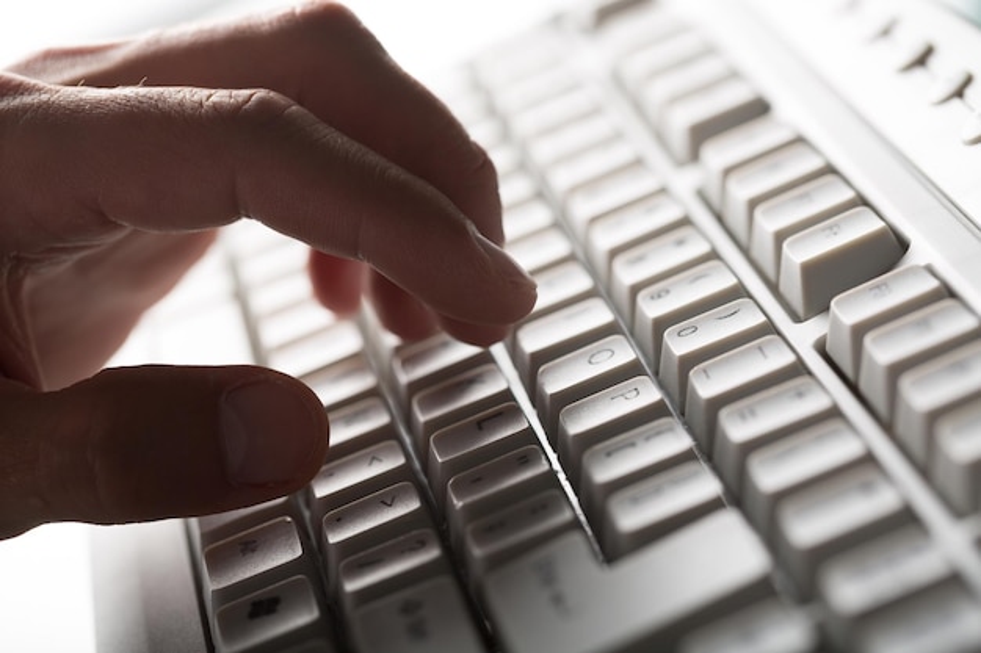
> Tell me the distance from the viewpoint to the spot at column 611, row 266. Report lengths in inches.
10.5 inches
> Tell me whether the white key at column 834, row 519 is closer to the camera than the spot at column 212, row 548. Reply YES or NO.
YES
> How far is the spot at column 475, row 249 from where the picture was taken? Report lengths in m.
0.254 meters
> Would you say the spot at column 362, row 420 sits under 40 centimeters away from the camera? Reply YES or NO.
YES
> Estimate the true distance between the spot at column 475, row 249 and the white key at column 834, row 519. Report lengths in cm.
7.1 centimeters
